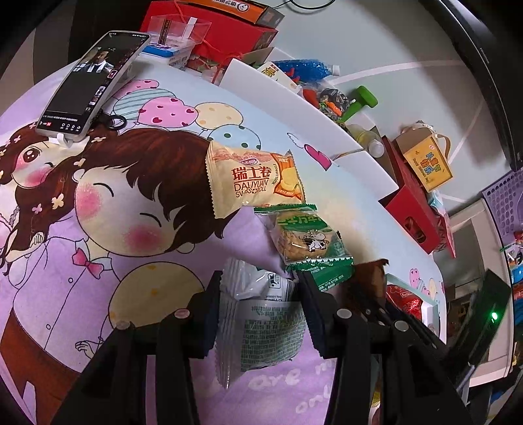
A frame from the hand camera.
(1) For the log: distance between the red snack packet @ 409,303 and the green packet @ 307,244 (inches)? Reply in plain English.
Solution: In the real scene, the red snack packet @ 409,303 and the green packet @ 307,244 are separated by 7.4 inches, point to point.
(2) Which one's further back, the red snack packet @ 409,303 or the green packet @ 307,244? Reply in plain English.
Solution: In terms of distance to the camera, between the red snack packet @ 409,303 and the green packet @ 307,244 the larger belongs to the red snack packet.
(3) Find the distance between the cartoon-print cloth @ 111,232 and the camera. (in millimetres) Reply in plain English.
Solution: From the lens, the cartoon-print cloth @ 111,232 is about 109 millimetres away.
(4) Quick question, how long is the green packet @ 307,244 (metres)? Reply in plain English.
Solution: Taking its longest dimension, the green packet @ 307,244 measures about 0.085 metres.
